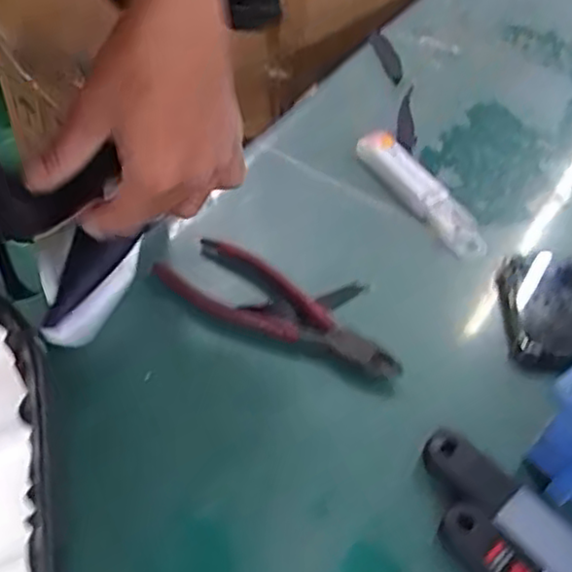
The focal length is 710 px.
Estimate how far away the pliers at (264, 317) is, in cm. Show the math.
Edge pixels: (155, 263), (391, 379)
Real span across the view ≈ 16.3 cm
Span in the image = √((391 - 155)² + (379 - 263)²) = 263 px
Distance from the camera = focal length × real span / span in the image = 710 × 16.3 / 263 = 44.0 cm
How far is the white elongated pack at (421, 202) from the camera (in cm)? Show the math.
Edge pixels: (364, 135), (484, 255)
Real span across the view ≈ 12.1 cm
Span in the image = √((484 - 364)² + (255 - 135)²) = 170 px
Distance from the camera = focal length × real span / span in the image = 710 × 12.1 / 170 = 50.5 cm
